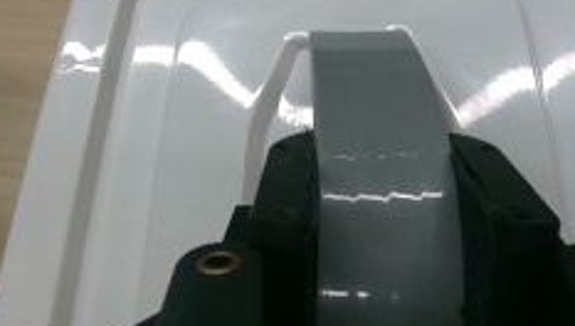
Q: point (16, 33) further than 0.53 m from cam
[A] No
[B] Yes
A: [A]
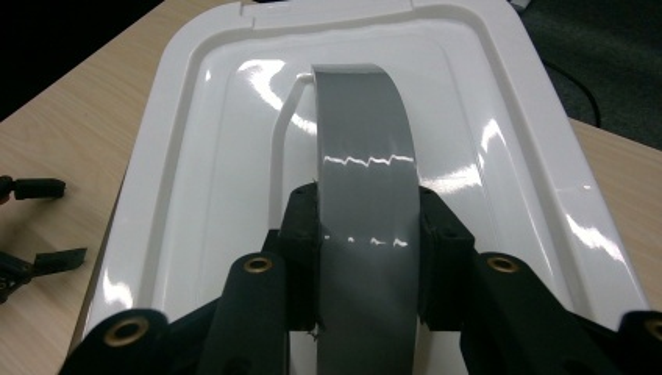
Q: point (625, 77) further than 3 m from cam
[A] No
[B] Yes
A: [A]
